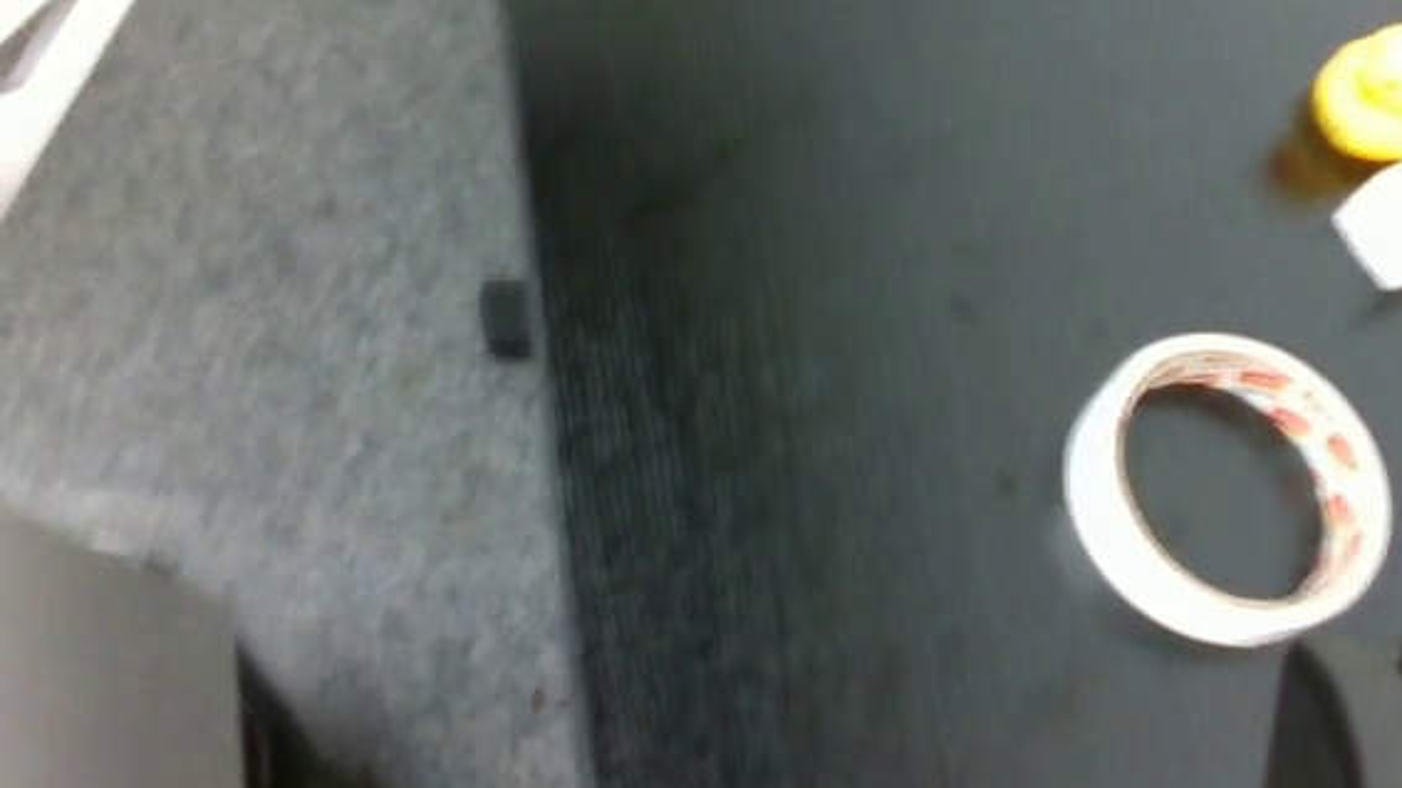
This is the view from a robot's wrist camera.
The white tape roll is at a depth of 45.9cm.
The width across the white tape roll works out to 9.1cm.
